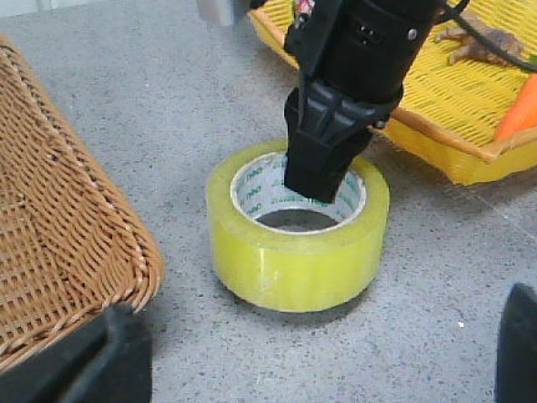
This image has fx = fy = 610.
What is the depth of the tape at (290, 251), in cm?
36.9
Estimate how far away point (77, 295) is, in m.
0.367
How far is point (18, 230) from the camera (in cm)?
40.1
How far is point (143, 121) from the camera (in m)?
0.533
